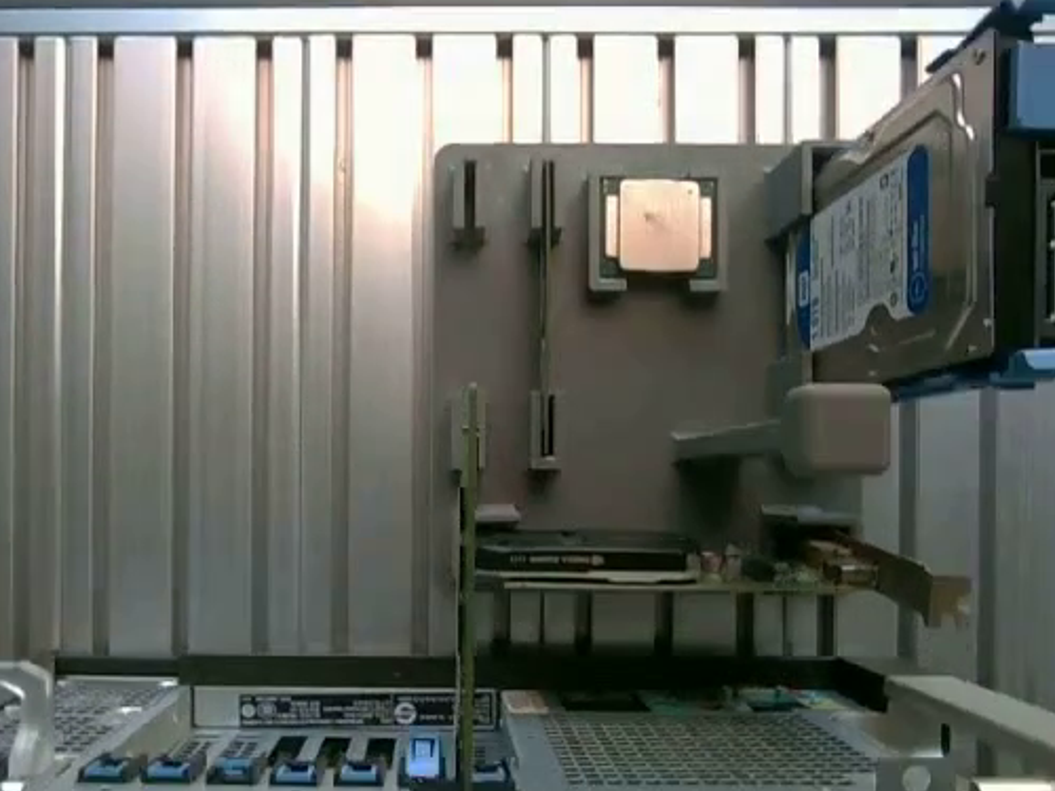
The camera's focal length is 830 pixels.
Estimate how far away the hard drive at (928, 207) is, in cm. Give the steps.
Physical size ~ 10.3 cm
Endpoints: (928, 79), (928, 376)
Size in the image = 376 - 79 = 297 px
Depth = focal length * physical size / size in the image = 830 * 10.3 / 297 = 28.8 cm
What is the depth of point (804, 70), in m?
0.408
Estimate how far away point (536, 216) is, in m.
0.381
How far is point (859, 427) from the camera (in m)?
0.261
